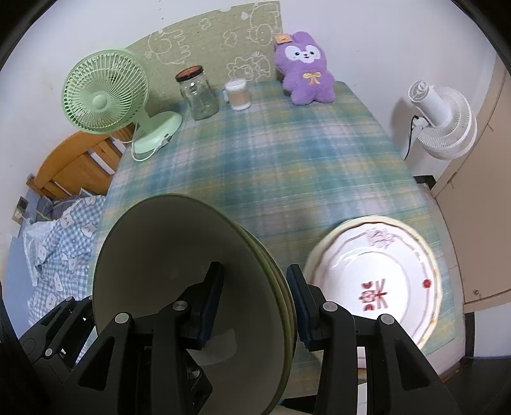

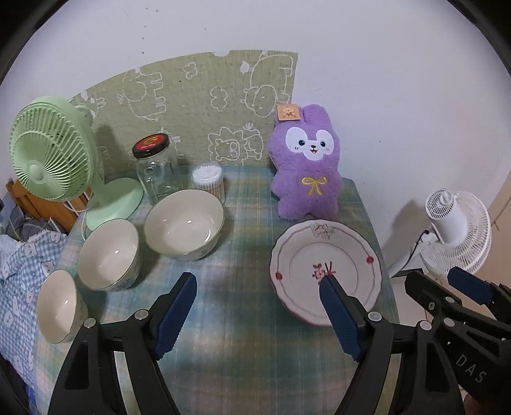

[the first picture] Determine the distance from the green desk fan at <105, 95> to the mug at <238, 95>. 12.1 inches
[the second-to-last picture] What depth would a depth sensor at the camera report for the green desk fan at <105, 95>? 9.7 inches
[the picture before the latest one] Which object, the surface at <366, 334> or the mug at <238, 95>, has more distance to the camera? The mug at <238, 95>
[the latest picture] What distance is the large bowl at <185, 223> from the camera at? 12.2 inches
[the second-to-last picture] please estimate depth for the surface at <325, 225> 10.9 inches
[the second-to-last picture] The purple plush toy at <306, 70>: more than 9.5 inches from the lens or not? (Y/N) Y
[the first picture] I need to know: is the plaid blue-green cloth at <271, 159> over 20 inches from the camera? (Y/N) N
